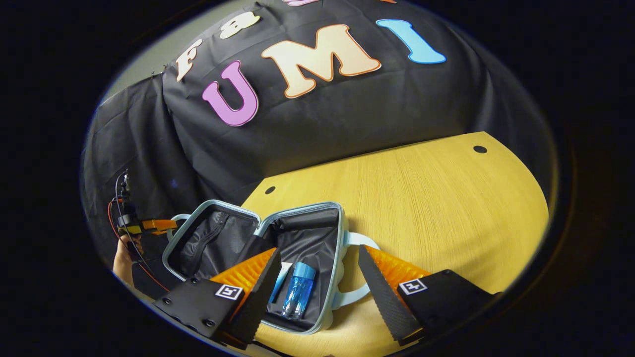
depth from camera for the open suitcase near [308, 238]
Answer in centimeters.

36.0 cm or so.

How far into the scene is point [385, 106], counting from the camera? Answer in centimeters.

Roughly 48.6 cm.

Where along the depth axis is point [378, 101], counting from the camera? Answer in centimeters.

The camera is 47.9 cm from point [378, 101].

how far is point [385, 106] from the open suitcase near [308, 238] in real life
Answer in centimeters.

About 55.9 cm, straight-line.

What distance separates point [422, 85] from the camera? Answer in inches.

It's 15.2 in away.

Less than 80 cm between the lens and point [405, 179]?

Yes

